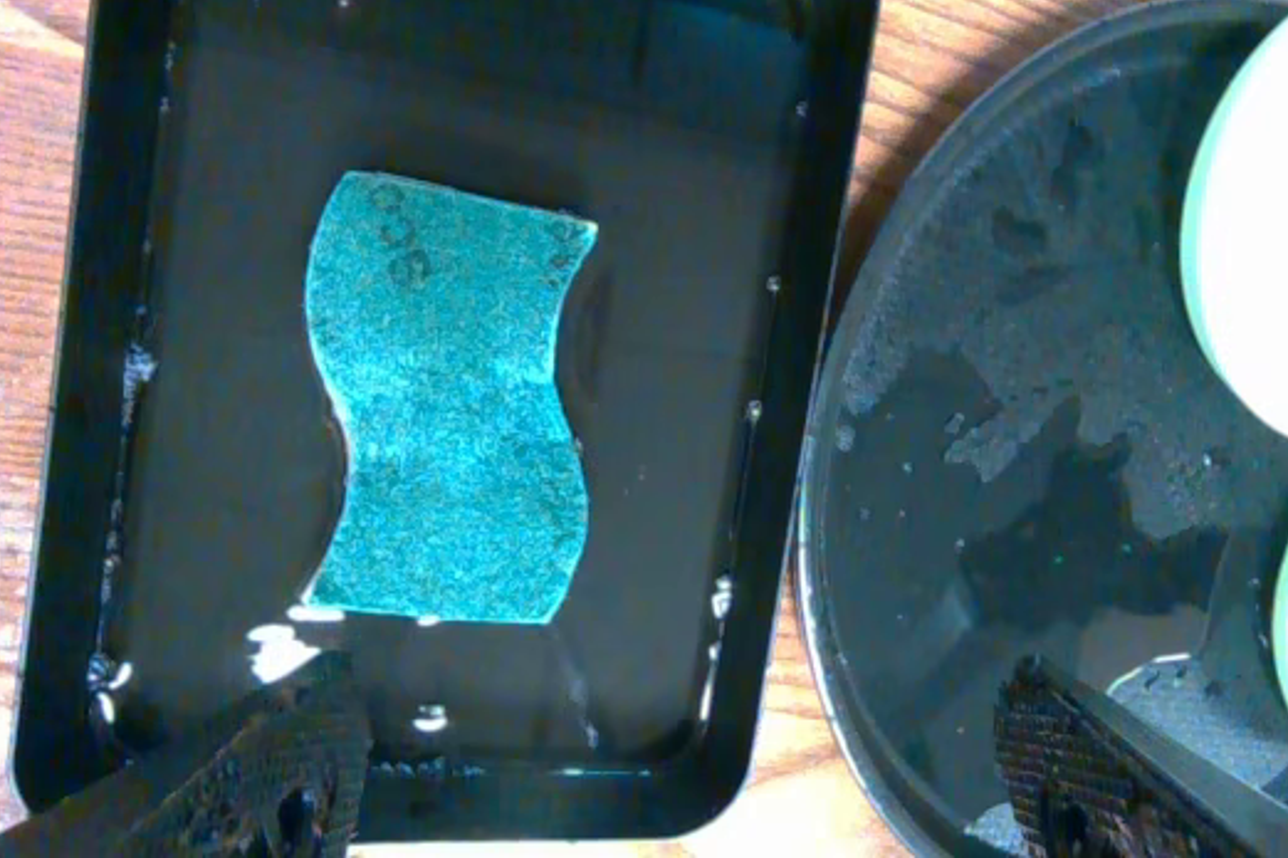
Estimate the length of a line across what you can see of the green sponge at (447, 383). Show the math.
Real span ≈ 12.8 cm
Endpoints: (441, 622), (453, 189)
Apparent span = √((453 - 441)² + (622 - 189)²) = 433 px
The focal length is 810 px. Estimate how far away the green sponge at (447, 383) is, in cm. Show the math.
Depth = focal length × real span / apparent span = 810 × 12.8 / 433 = 23.9 cm
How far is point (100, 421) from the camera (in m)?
0.201
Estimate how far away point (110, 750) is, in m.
0.220
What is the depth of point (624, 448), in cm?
25.4
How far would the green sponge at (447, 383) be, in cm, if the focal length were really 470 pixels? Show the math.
Depth = focal length × real span / apparent span = 470 × 12.8 / 433 = 13.9 cm
